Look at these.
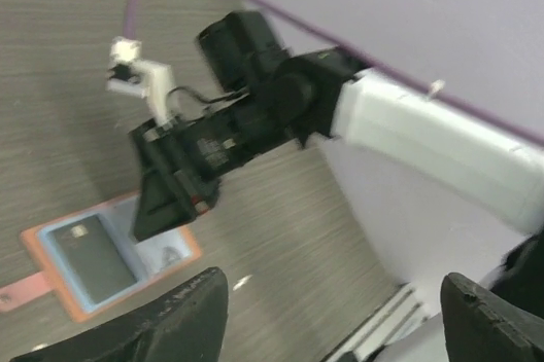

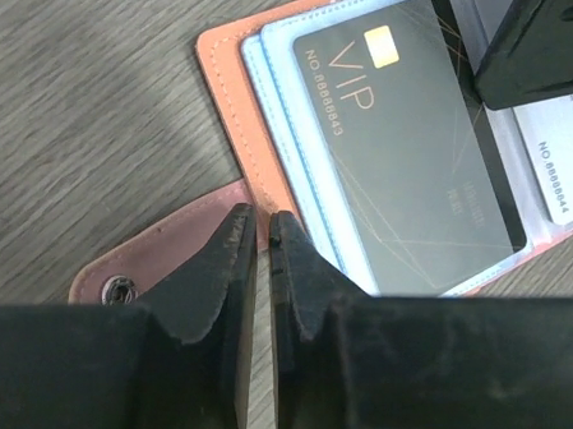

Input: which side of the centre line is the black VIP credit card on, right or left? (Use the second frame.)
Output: right
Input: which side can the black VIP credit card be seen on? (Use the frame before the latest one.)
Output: left
